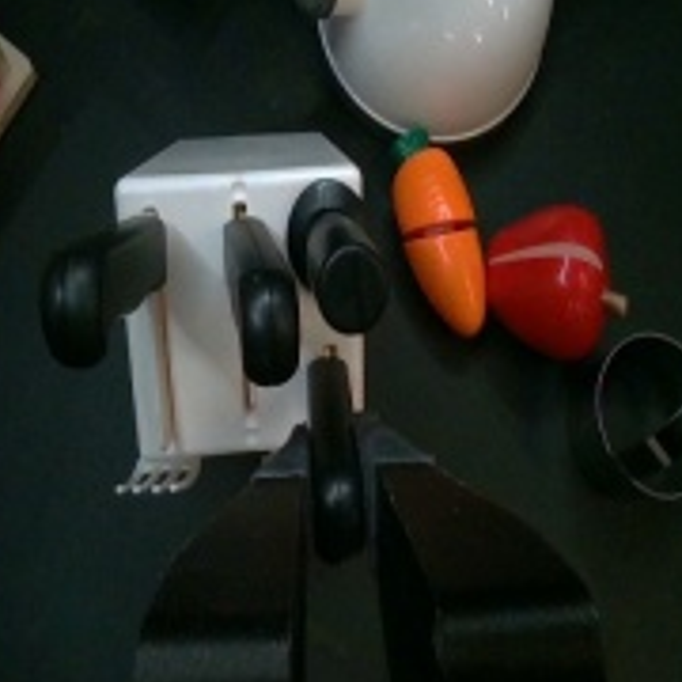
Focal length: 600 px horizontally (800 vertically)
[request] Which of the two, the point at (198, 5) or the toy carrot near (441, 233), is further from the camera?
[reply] the point at (198, 5)
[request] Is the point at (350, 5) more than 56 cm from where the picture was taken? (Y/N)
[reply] N
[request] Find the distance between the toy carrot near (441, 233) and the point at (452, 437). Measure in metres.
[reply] 0.073 m
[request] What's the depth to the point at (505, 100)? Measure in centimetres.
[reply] 29.5 cm
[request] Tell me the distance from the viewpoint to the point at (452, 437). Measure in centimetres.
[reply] 28.7 cm
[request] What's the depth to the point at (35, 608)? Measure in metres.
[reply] 0.254 m
